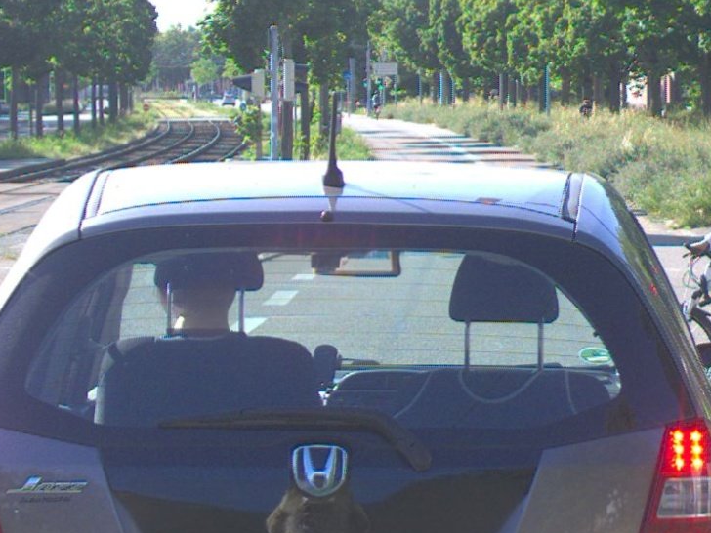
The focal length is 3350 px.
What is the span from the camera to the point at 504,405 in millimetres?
7140

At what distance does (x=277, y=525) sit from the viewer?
5.78 metres

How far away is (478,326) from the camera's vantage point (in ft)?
22.7

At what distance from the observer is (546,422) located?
7.18m

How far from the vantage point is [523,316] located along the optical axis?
23.8 feet

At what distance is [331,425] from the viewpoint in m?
7.45

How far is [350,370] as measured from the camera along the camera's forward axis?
827cm

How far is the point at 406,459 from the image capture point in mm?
7301

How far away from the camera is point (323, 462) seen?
7327 millimetres
